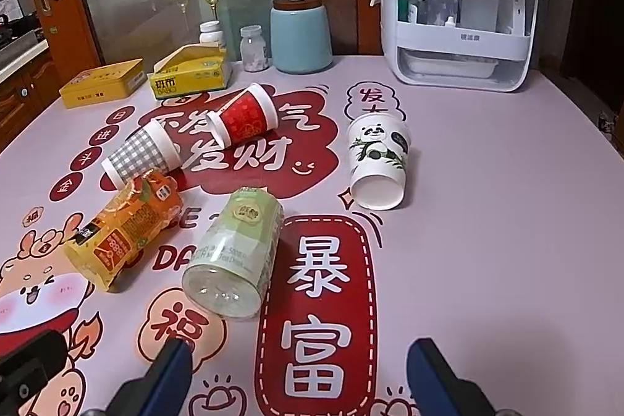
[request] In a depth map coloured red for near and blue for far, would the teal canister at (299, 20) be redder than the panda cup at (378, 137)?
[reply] no
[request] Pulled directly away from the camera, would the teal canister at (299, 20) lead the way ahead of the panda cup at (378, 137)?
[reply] yes
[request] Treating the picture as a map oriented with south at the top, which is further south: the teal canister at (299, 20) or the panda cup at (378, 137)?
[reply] the teal canister
